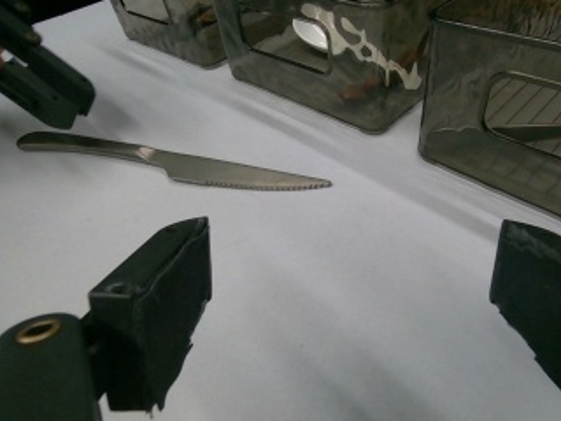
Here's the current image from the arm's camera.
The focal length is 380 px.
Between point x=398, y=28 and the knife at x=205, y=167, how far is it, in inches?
5 in

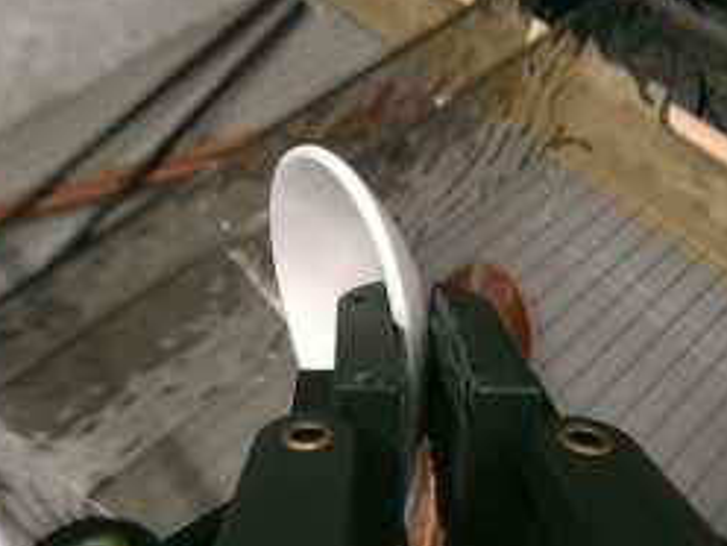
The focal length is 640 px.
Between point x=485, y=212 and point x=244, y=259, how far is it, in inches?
5 in

